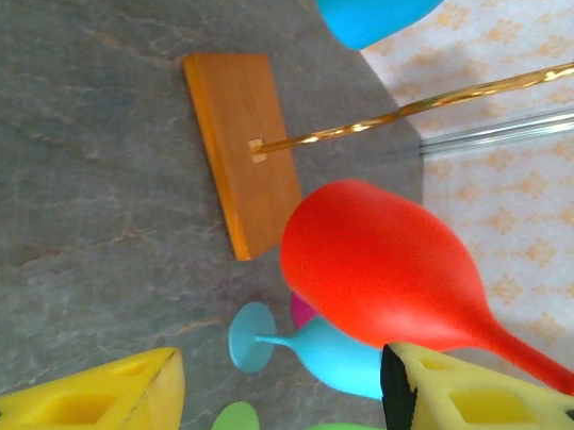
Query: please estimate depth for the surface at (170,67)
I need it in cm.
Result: 39.7 cm
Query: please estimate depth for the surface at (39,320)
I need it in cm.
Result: 28.3 cm
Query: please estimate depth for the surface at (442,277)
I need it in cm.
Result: 17.8 cm
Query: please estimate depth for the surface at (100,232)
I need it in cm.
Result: 32.5 cm
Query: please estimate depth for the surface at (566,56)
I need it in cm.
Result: 71.5 cm
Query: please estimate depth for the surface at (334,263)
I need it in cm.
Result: 20.6 cm
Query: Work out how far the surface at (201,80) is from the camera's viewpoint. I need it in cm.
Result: 40.2 cm
